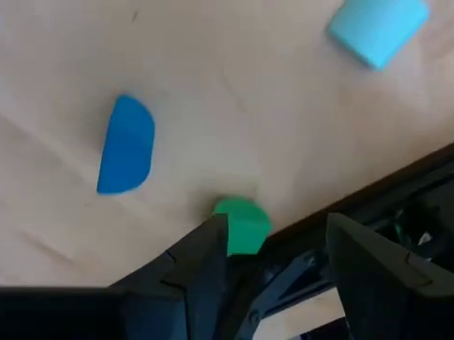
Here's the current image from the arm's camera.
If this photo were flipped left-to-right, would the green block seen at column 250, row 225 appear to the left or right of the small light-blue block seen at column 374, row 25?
right
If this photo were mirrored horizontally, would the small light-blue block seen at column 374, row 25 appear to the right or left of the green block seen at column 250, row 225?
left
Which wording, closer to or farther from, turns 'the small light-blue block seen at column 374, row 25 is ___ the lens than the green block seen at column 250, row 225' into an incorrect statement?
farther from
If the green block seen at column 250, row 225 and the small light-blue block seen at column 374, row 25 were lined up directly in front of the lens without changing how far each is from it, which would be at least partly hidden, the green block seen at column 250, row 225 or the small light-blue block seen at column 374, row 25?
the green block
